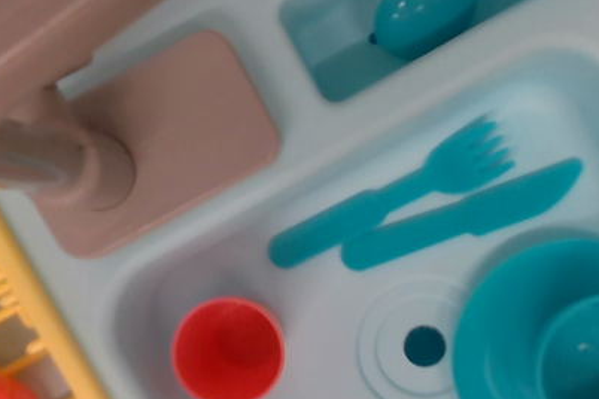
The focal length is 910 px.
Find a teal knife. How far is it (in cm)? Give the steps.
Location: (501, 206)
Endpoints: (345, 262), (576, 179)
Size in the image = √((576 - 345)² + (262 - 179)²) = 245 px
Real size ≈ 10.1 cm
Distance = focal length × real size / size in the image = 910 × 10.1 / 245 = 37.5 cm
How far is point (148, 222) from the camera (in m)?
0.30
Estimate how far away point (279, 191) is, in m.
0.32
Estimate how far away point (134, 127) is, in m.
0.30
